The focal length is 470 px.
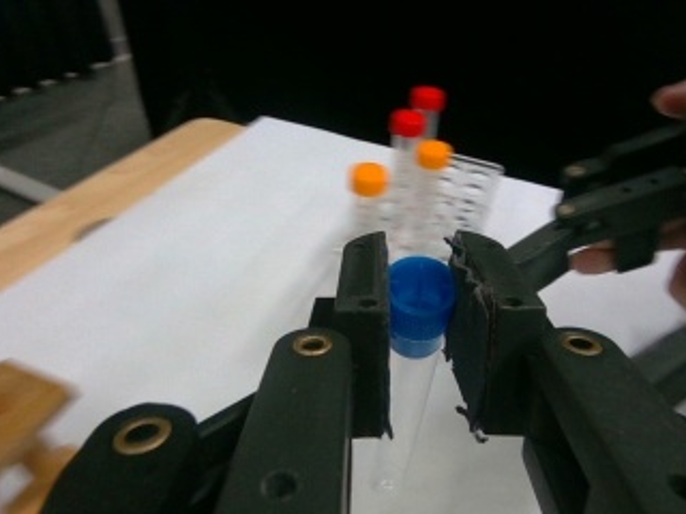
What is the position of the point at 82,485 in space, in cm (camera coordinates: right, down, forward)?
(-2.8, 2.5, 5.2)

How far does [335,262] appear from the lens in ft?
1.262

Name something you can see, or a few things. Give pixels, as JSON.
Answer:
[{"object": "blue-capped tube", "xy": [414, 354]}]

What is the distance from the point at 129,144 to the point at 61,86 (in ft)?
2.321

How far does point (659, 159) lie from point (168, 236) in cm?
35.5

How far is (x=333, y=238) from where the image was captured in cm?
40.8

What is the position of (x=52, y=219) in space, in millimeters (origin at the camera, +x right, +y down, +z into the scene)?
(-267, -35, 446)

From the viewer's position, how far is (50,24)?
207.0cm

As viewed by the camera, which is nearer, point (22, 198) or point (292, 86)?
point (292, 86)

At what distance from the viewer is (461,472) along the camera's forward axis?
0.252 meters

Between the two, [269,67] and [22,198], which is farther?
[22,198]

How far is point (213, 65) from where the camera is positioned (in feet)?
4.717

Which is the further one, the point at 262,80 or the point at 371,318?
the point at 262,80

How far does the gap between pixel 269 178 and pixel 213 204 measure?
2.65 inches

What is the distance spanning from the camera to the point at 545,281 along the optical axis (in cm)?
18.3

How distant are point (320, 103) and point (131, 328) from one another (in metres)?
1.012

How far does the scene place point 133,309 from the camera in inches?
13.34

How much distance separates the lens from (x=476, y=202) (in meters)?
0.337
